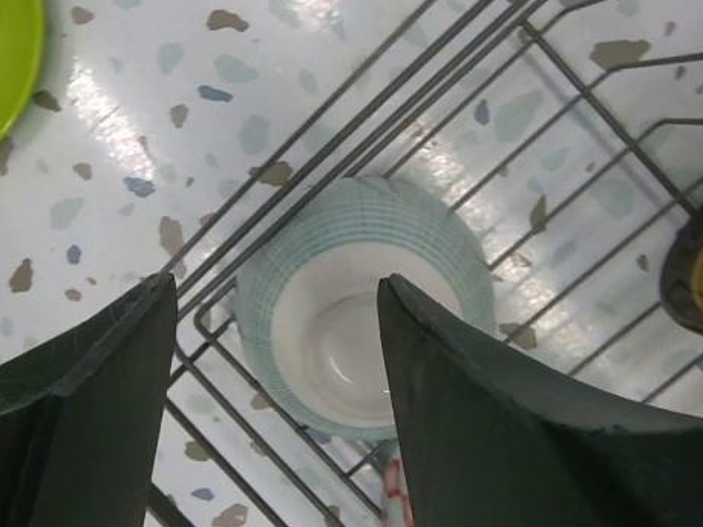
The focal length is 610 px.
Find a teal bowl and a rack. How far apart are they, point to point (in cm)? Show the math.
Teal bowl: pixel (307, 287), depth ≈ 22.2 cm
Rack: pixel (518, 20), depth ≈ 26.7 cm
Gap in the image plane ≈ 14.8 cm
Depth gap = 26.7 - 22.2 = 4.5 cm
Distance = √(gap in the image plane² + depth gap²) = √(14.8² + 4.5²) = 15.5 cm
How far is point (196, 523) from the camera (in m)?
0.314
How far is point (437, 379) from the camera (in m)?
0.095
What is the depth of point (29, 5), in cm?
28.2
